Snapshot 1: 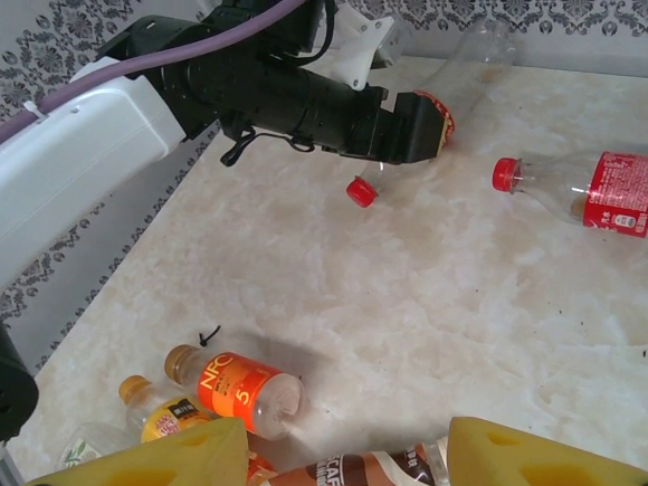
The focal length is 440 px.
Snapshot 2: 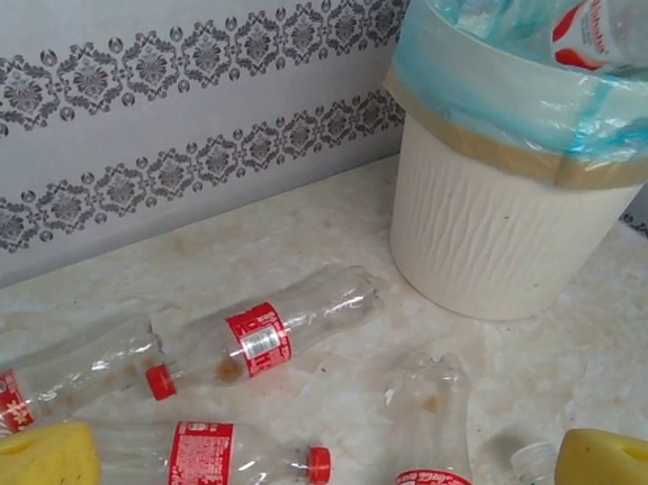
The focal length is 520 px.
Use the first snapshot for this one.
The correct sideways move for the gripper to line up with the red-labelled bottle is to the right.
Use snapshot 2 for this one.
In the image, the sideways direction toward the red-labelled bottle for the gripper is left.
